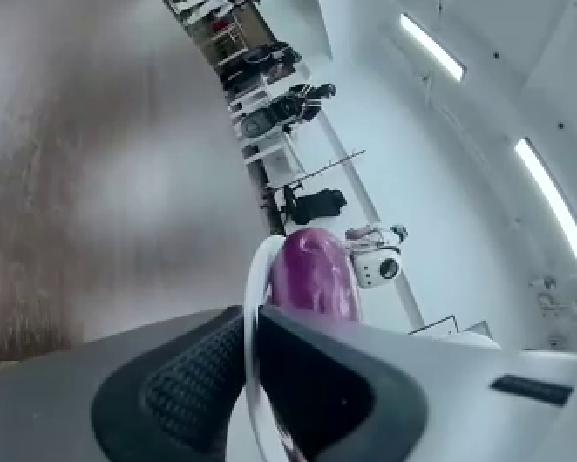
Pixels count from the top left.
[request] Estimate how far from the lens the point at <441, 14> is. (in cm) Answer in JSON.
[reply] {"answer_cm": 243.5}
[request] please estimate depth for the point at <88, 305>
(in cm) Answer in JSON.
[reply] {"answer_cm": 13.6}
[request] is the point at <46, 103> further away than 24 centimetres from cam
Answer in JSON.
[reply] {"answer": false}
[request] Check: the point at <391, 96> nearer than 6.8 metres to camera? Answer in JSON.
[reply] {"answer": true}
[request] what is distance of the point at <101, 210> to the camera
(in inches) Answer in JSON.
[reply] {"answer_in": 6.7}
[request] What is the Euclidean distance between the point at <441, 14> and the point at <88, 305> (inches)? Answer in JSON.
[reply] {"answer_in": 160.6}
